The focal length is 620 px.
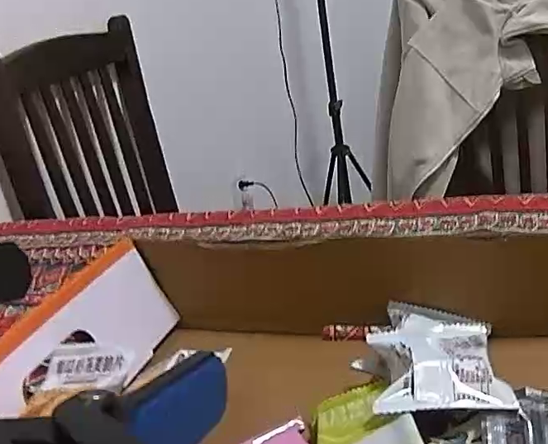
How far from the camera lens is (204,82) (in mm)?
1439

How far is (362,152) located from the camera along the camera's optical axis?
1.820 meters

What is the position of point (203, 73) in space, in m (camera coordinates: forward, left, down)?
(1.431, 0.176, -0.346)

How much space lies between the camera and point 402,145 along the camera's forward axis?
1.052m

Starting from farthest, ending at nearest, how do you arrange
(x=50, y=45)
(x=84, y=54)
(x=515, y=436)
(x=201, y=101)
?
(x=201, y=101)
(x=84, y=54)
(x=50, y=45)
(x=515, y=436)

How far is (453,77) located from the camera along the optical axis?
996 millimetres

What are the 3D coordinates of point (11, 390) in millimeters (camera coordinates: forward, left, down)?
(302, 146, 88)

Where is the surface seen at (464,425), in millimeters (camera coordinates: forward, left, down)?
(235, -75, 85)

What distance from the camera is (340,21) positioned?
1693mm

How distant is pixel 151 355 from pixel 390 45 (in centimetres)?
84.1

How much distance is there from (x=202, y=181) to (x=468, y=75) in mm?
692

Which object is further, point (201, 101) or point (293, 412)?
point (201, 101)

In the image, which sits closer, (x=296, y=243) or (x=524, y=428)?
(x=524, y=428)

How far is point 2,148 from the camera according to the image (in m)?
0.865

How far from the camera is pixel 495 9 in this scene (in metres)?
0.946

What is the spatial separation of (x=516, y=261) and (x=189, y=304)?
0.723 ft

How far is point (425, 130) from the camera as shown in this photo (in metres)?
1.023

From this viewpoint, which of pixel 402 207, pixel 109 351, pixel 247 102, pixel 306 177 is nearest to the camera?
pixel 109 351

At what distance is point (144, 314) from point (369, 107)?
146.3cm

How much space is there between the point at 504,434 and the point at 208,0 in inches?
54.82

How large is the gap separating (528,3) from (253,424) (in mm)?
882

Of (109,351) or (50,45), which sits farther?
(50,45)

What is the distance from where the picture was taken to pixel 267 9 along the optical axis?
5.611ft
